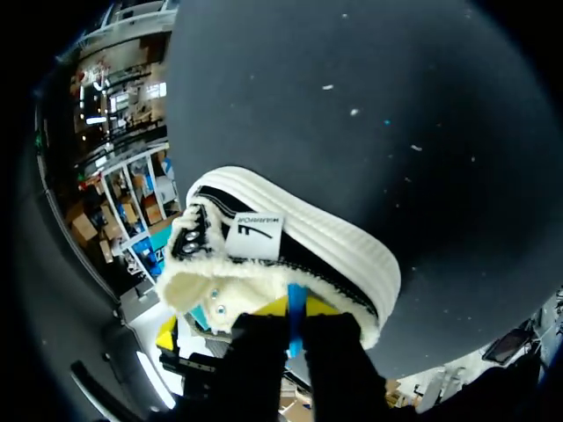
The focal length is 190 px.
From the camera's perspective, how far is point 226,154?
193mm

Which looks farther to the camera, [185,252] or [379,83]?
[185,252]

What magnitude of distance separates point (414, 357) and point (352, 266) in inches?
5.88

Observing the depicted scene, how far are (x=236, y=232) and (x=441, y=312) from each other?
15.9 centimetres

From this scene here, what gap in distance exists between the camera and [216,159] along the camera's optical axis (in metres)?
0.216

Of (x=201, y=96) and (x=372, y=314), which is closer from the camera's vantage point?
(x=372, y=314)

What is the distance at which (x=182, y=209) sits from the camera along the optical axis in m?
0.530

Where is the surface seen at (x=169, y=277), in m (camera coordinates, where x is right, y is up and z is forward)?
(-0.083, -0.035, 0.099)

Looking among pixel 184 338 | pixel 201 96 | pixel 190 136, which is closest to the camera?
pixel 201 96

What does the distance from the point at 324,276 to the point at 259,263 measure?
36mm

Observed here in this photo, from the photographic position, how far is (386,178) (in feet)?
0.298

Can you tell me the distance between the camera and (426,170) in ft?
0.239

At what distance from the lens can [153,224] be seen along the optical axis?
2268mm

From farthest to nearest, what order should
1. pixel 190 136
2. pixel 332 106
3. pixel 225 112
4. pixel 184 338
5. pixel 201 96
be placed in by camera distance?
pixel 184 338, pixel 190 136, pixel 201 96, pixel 225 112, pixel 332 106

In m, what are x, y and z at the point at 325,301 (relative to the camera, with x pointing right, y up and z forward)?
(0.017, -0.041, 0.092)

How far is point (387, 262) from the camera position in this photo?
4.04 inches

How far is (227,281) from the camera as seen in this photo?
16.1cm

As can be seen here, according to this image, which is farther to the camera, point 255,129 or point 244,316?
point 255,129

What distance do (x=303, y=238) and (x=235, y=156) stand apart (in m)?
0.128

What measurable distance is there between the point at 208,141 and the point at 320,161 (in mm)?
179

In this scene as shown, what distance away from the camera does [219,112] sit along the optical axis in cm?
16.9

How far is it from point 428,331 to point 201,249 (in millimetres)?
185

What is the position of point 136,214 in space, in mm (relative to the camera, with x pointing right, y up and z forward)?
(-2193, 150, 1886)
